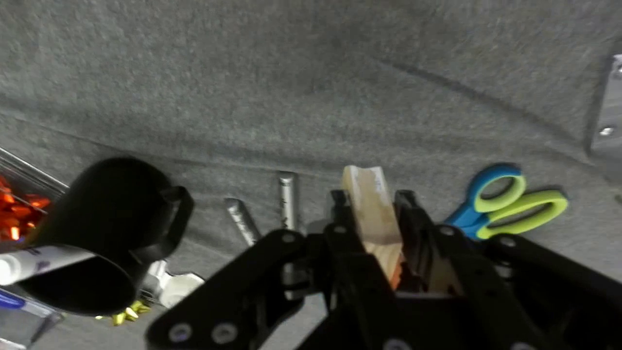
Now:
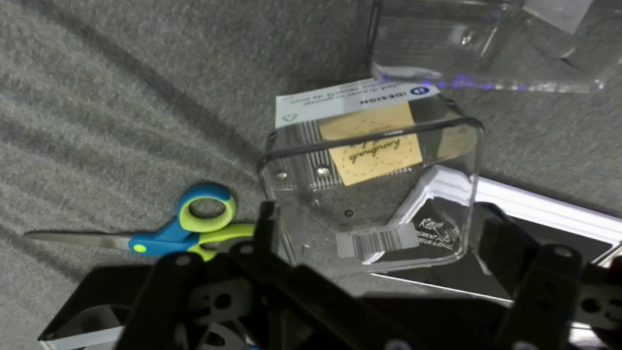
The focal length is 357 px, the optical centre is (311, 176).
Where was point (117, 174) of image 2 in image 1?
[420, 179]
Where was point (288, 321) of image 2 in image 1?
on the gripper
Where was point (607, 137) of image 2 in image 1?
out of view
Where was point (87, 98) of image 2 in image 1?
[408, 124]
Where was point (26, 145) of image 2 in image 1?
hidden
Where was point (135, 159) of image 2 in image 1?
[433, 162]
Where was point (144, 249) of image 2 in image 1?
hidden
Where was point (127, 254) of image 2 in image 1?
hidden
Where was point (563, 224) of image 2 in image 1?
out of view
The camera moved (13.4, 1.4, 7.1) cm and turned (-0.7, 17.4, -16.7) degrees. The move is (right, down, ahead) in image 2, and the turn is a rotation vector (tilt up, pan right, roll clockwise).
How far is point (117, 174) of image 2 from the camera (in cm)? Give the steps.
In image 1: (420, 179)
Lens distortion: small
Without the rotation = (420, 179) rotated by (0.7, -17.4, 16.7) degrees = (305, 189)
Parallax in x = 305 - 117 = 188 px
Pixels from centre = 305 - 311 = -6 px
Depth = (focal length * move right - pixels from centre * move ahead) / parallax = (357 * 13.4 - (-6) * 7.1) / 188 = (4783.8 - (-42.6)) / 188 = 4826.4 / 188 = 25.7 cm
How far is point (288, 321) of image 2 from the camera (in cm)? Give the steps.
In image 1: it moves with the camera, so can't triangulate
Depth: about 9.6 cm
